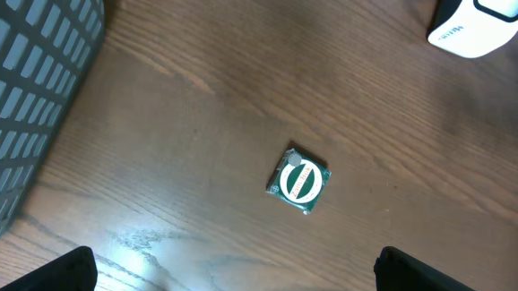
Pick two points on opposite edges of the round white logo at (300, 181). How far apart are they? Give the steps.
Real span ≈ 5.6 cm
Opposite edges: (280, 188), (320, 176)
Span in pixels = √((320 − 280)² + (188 − 176)²) = 42 px
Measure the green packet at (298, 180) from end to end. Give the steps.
Real span ≈ 6.4 cm
Opposite edges: (286, 202), (311, 159)
Span in pixels = √((311 − 286)² + (202 − 159)²) = 50 px
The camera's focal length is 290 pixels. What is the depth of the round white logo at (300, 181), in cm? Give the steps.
Depth = focal length × real span ÷ span in pixels = 290 × 5.6 ÷ 42 = 38.7 cm
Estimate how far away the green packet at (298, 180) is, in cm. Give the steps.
Depth = focal length × real span ÷ span in pixels = 290 × 6.4 ÷ 50 = 37.1 cm
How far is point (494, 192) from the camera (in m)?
0.438
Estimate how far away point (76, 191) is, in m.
0.368
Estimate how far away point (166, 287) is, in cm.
38.0
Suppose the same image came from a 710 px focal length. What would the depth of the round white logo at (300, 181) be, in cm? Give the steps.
Depth = focal length × real span ÷ span in pixels = 710 × 5.6 ÷ 42 = 94.7 cm
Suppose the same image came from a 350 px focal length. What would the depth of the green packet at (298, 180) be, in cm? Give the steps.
Depth = focal length × real span ÷ span in pixels = 350 × 6.4 ÷ 50 = 44.8 cm
